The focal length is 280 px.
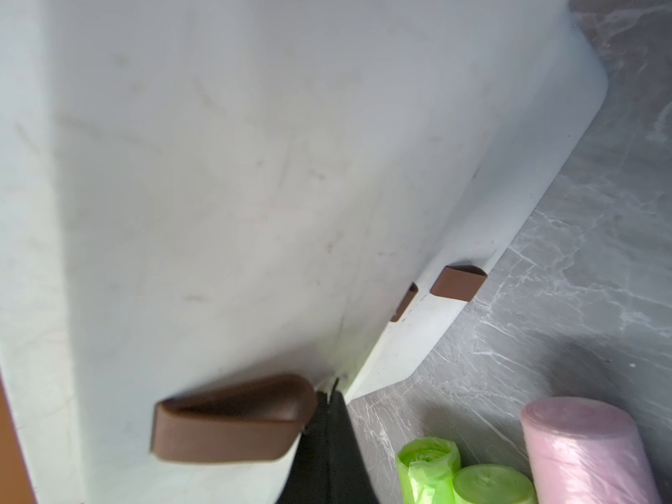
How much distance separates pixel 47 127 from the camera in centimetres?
3.6

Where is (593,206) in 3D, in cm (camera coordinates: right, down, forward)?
(15.0, -2.5, 16.9)

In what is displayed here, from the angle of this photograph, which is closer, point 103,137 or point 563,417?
point 103,137

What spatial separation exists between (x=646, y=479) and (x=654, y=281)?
3.40 inches

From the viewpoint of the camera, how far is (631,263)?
157 mm

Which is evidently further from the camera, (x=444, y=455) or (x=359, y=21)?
(x=444, y=455)

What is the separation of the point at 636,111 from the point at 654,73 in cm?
1.7

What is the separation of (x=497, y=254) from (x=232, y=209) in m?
0.20

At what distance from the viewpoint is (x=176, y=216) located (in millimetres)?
44

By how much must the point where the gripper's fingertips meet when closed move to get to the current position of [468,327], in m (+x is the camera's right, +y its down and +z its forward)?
(0.107, 0.006, 0.132)

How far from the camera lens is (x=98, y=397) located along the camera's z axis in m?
0.06

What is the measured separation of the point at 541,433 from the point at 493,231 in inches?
4.05

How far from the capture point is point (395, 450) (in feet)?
0.94

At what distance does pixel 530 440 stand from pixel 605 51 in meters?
0.21

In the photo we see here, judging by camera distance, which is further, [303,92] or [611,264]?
[611,264]

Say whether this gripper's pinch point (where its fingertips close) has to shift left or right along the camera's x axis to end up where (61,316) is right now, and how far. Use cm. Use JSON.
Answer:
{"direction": "left", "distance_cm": 4.7}

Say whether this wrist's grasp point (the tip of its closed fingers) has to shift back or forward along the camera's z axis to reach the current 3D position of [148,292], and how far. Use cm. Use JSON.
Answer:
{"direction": "back", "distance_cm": 4.7}

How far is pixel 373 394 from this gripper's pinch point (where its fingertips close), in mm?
239

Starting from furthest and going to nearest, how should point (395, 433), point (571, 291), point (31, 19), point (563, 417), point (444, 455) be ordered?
1. point (395, 433)
2. point (444, 455)
3. point (571, 291)
4. point (563, 417)
5. point (31, 19)

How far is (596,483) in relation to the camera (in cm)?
13.3

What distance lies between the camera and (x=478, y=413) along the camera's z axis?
0.724ft

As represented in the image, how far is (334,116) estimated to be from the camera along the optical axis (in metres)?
0.05

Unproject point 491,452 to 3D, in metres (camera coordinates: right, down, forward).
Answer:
(0.114, 0.137, 0.213)

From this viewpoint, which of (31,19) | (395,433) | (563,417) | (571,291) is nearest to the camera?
(31,19)

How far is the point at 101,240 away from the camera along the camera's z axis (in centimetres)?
4.3

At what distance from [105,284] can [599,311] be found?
0.23 metres

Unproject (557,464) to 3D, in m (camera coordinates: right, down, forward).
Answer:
(0.107, 0.096, 0.142)
